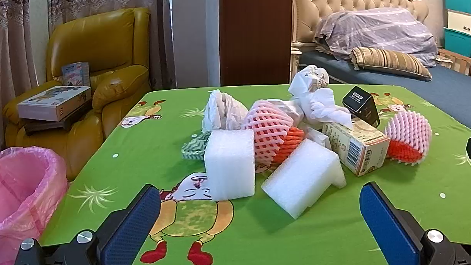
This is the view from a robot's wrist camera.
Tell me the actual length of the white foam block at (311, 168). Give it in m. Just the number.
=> 0.083
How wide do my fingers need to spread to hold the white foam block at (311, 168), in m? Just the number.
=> 0.057
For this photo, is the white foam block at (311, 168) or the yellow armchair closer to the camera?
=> white foam block
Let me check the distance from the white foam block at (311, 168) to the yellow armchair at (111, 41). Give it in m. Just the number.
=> 1.556
